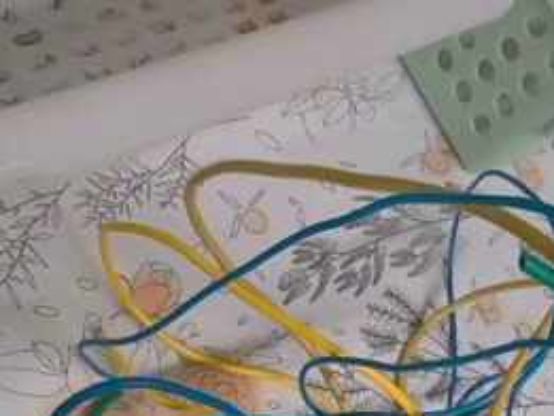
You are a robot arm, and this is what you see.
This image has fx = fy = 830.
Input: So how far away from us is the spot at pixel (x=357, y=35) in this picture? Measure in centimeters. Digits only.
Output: 20.1
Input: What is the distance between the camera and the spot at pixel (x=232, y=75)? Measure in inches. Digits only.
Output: 7.1
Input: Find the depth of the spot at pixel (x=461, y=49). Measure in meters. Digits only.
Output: 0.323
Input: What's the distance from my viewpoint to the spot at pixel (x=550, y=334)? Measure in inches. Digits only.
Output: 12.7
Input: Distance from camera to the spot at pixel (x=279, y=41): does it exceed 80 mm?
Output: yes
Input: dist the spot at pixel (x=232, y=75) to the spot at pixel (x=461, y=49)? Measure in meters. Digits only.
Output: 0.165
